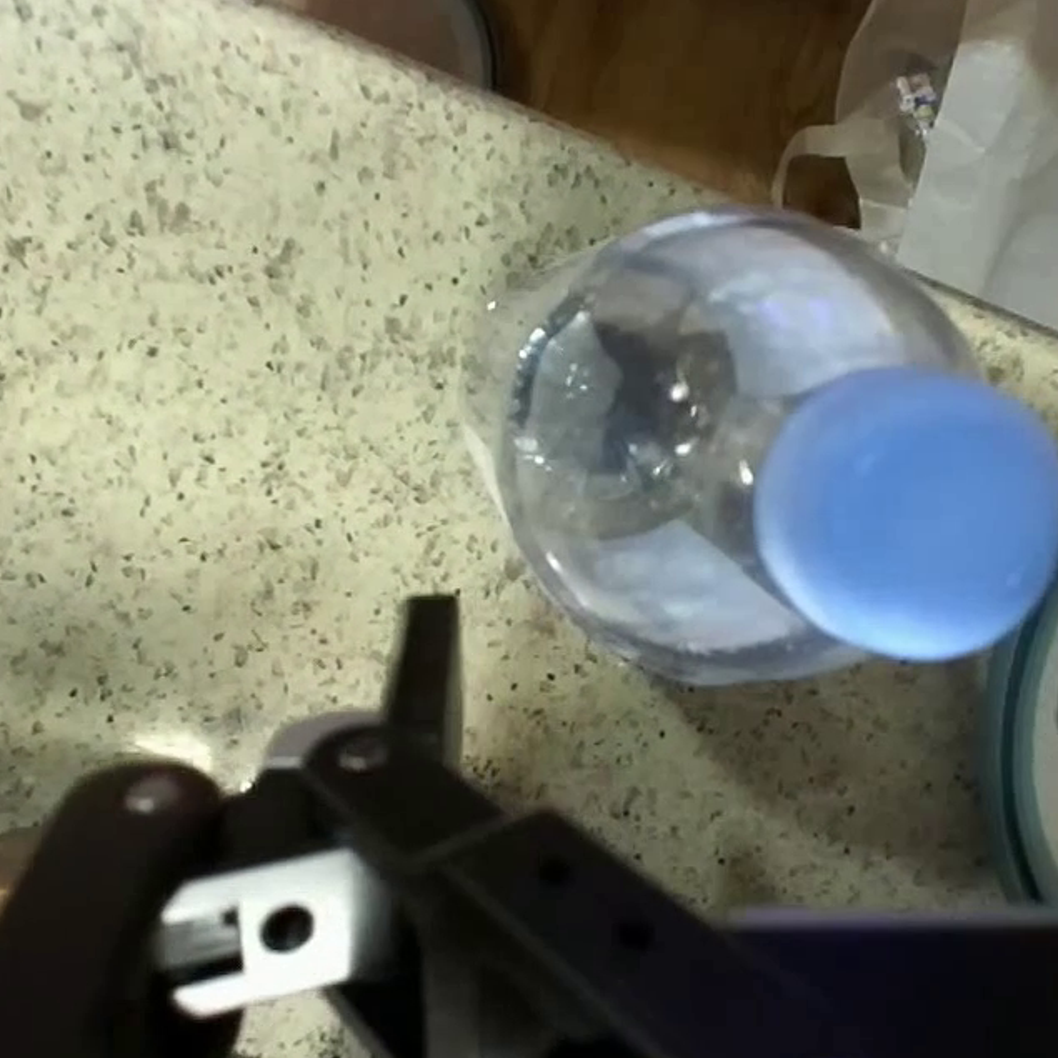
check: width of the blue cap near (913, 489) < 0.02 m? Answer yes or no.
Answer:
no
